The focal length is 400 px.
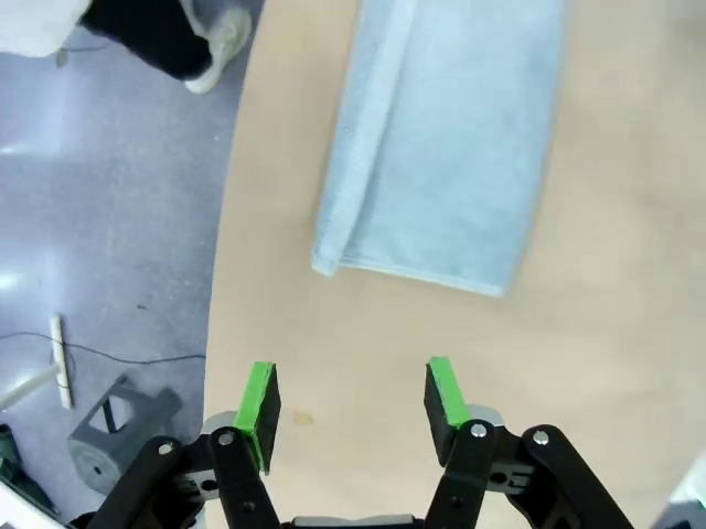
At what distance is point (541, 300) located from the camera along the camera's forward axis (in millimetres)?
309

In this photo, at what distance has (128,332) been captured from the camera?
56.06 inches

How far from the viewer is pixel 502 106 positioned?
0.27 m

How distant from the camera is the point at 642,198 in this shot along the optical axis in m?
0.28

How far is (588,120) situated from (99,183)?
5.098ft

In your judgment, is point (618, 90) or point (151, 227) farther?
point (151, 227)

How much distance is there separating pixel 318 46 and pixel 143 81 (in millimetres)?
1248

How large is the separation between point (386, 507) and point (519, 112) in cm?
40.5

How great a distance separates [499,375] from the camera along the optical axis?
12.98 inches

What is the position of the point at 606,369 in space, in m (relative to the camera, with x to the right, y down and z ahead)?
(0.240, 0.093, 0.317)

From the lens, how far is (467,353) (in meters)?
0.33

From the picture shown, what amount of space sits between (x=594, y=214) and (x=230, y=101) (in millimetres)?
1168

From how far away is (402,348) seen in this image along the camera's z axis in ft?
1.09

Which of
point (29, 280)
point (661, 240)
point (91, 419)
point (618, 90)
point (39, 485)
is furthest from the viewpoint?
point (39, 485)

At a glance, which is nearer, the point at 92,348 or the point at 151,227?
the point at 151,227

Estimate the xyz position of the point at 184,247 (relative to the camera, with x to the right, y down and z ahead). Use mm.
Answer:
(-580, -82, 1305)

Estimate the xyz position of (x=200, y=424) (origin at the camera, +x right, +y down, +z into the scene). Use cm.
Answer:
(-62.7, 63.5, 148.9)

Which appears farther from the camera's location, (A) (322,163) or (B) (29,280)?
(B) (29,280)

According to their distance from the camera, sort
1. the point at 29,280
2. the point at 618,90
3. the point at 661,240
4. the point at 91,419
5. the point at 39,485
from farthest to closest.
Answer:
the point at 39,485 → the point at 29,280 → the point at 91,419 → the point at 661,240 → the point at 618,90

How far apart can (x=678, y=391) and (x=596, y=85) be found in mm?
324

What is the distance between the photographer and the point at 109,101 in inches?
47.56

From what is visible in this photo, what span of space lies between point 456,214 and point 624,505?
43.0 centimetres

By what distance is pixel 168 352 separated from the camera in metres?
1.42
